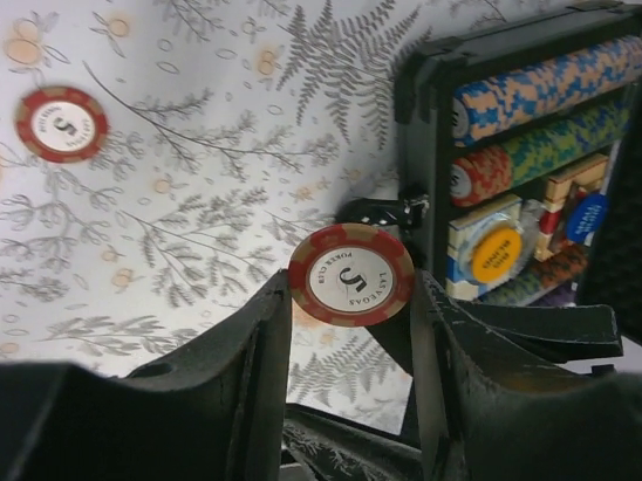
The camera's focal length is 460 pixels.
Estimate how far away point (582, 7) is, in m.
0.355
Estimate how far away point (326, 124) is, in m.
0.310
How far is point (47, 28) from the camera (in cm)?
20.8
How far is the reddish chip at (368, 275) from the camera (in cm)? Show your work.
Physical size ~ 3.9 cm
Endpoints: (288, 275), (414, 275)
Apparent size = 414 - 288 = 126 px
Depth = focal length * physical size / apparent size = 460 * 3.9 / 126 = 14.2 cm
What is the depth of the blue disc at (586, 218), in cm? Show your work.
Physical size ~ 4.9 cm
Endpoints: (569, 239), (605, 196)
Apparent size = sqrt((605 - 569)**2 + (239 - 196)**2) = 56 px
Depth = focal length * physical size / apparent size = 460 * 4.9 / 56 = 40.2 cm
